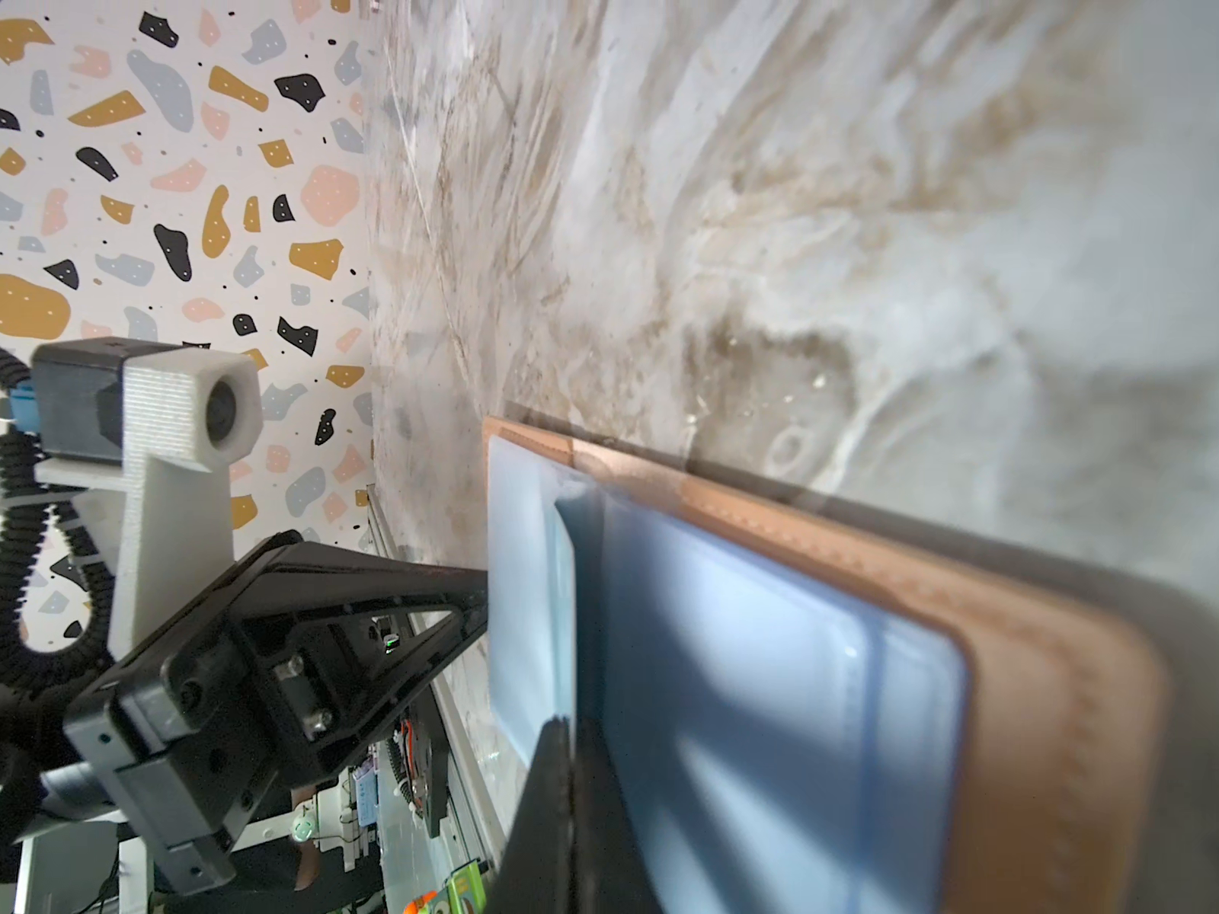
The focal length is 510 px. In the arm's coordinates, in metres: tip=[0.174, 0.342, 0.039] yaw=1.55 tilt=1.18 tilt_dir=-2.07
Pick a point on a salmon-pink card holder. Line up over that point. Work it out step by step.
Salmon-pink card holder: at (1039, 714)
Where the gripper would land: (639, 725)
Offset right in the picture ≈ 0.060 m
Offset up in the picture ≈ 0.028 m
Picture right, in the arm's axes = (cos(yaw), sin(yaw)) = (cos(1.55), sin(1.55)) = (0.021, 1.000)
Picture up, in the arm's axes = (-sin(yaw), cos(yaw)) = (-1.000, 0.021)
Move = offset right × picture right + offset up × picture up = 0.060 × (0.021, 1.000) + 0.028 × (-1.000, 0.021) = (-0.027, 0.061) m
New position = tip + move = (0.174, 0.342) + (-0.027, 0.061) = (0.147, 0.403) m
Length of the move = √((-0.027)² + 0.061²) = 0.067 m
Lined up before moving (within 0.02 m)? 0.067 ≥ 0.02, so no
